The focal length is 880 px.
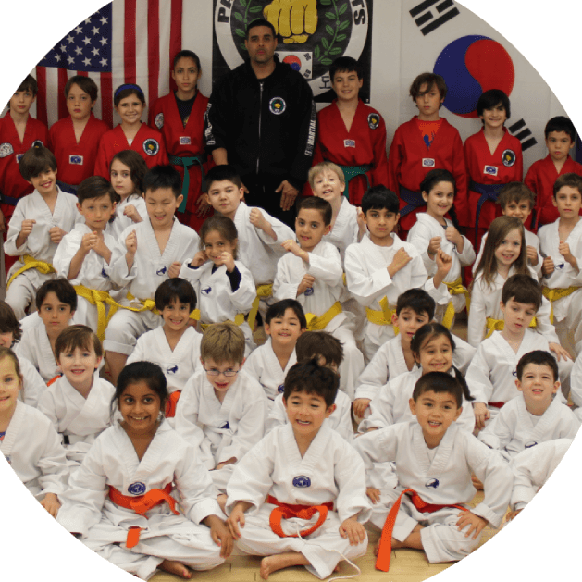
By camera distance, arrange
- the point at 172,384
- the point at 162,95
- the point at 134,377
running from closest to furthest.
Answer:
the point at 134,377, the point at 172,384, the point at 162,95

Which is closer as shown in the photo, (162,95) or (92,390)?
(92,390)

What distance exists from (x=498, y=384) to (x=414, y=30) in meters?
2.50

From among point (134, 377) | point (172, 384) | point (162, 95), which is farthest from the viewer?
point (162, 95)

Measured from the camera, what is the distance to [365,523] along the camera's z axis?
181 inches

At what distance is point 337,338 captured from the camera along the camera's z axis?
5326 millimetres

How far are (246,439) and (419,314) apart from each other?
1.24m

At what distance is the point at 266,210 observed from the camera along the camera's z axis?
20.4 ft

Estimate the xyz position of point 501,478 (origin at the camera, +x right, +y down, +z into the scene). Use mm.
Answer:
(1040, 930, 4381)

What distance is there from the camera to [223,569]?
430 centimetres

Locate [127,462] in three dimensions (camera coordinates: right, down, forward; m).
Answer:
(-0.80, 0.84, 4.32)

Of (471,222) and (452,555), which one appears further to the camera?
(471,222)

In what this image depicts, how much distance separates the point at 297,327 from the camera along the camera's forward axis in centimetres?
505

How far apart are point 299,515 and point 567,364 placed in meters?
2.00

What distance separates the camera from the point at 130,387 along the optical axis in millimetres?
4257

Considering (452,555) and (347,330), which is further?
(347,330)

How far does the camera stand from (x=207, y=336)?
15.8 ft

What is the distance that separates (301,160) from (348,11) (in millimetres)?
1057

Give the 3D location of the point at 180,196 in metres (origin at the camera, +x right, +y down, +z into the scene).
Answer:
(-0.73, -0.62, 5.80)

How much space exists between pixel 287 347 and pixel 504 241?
1606 millimetres

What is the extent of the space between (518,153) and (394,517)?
10.1ft

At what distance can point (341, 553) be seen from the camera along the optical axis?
4.26 metres

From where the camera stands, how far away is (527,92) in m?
6.19
